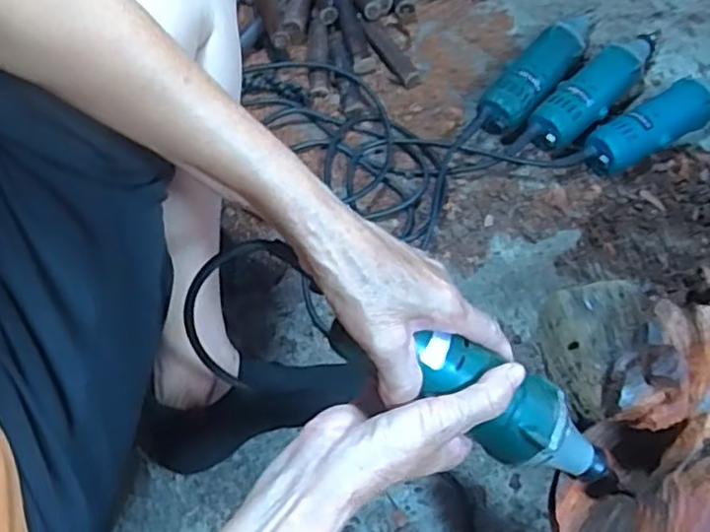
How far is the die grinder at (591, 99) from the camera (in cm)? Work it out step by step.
Opposite edges: (534, 140), (653, 38)
Physical size ≈ 17.7 cm
Apparent size = sqrt((653 - 534)^2 + (140 - 38)^2) = 157 px
Focal length ≈ 680 px
Depth = focal length * physical size / apparent size = 680 * 17.7 / 157 = 76.7 cm
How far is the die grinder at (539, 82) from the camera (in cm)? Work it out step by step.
Opposite edges: (586, 16), (484, 129)
Physical size ≈ 17.5 cm
Apparent size = sqrt((586 - 484)^2 + (129 - 16)^2) = 152 px
Depth = focal length * physical size / apparent size = 680 * 17.5 / 152 = 78.3 cm
